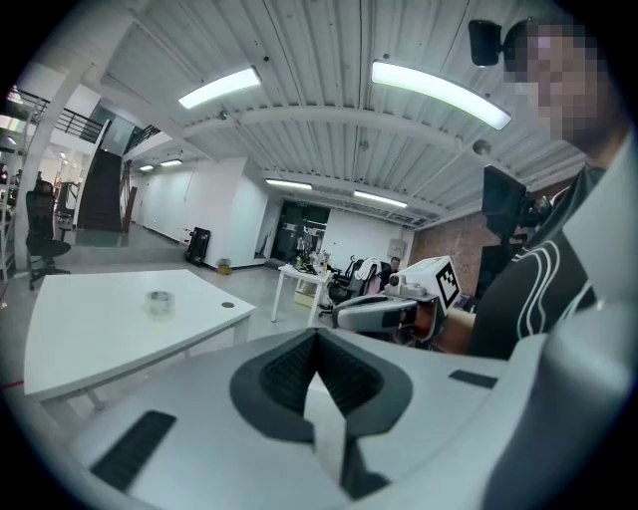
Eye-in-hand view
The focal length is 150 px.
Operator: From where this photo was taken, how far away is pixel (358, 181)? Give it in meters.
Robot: I'd say 3.114 m.
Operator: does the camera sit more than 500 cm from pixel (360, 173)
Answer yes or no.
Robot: no
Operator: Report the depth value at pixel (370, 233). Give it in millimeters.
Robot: Around 4038 mm.
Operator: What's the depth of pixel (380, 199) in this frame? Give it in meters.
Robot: It's roughly 2.807 m from the lens.
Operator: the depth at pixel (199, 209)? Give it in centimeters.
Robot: The camera is 296.3 cm from pixel (199, 209).
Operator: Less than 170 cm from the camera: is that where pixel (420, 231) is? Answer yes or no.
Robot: no
